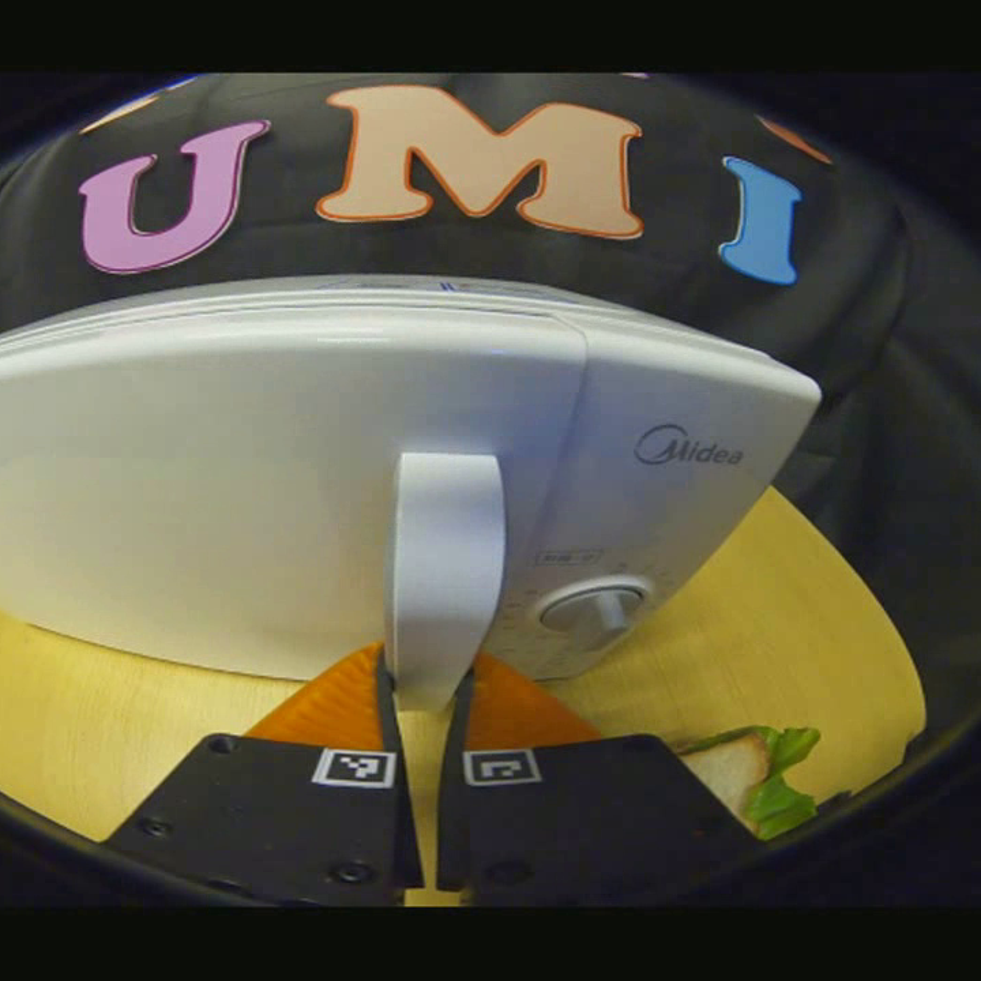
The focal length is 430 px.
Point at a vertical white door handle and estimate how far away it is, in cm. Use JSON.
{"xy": [447, 545], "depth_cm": 9.5}
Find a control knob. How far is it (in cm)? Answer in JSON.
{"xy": [597, 606], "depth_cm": 14.6}
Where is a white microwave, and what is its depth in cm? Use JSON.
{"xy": [209, 506], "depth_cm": 11.9}
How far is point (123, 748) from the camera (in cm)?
16.4
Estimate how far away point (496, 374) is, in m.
0.09
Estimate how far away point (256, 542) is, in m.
0.13
